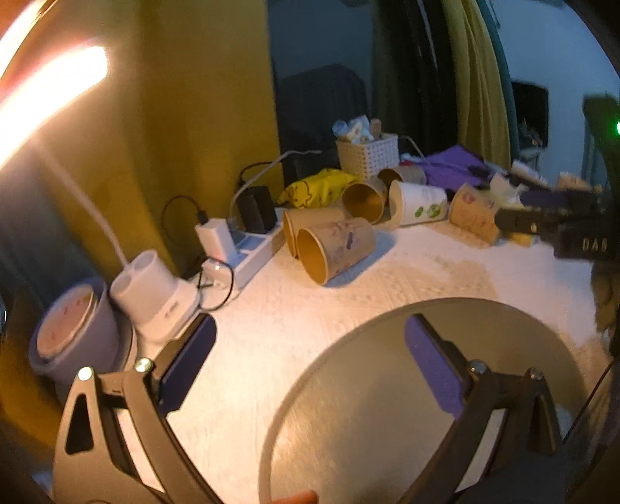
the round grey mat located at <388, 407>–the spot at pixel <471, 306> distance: 14.0 centimeters
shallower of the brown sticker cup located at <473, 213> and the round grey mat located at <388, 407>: The round grey mat
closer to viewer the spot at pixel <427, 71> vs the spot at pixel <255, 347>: The spot at pixel <255, 347>
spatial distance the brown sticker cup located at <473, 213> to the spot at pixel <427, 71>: 87.7 centimeters
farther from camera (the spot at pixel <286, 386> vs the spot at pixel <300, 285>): The spot at pixel <300, 285>
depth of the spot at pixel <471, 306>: 20.6 centimeters
